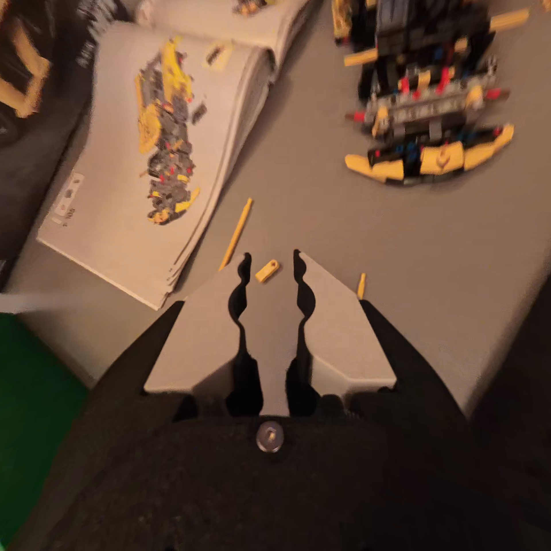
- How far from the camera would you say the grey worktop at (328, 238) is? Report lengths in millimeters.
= 202
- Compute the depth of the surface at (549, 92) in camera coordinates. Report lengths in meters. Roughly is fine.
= 0.18
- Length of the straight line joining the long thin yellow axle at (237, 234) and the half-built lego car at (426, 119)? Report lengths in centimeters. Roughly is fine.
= 18
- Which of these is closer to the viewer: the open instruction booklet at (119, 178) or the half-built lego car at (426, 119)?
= half-built lego car
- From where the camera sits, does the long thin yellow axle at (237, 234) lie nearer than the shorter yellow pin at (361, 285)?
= Nope
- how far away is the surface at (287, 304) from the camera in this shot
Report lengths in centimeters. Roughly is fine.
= 20
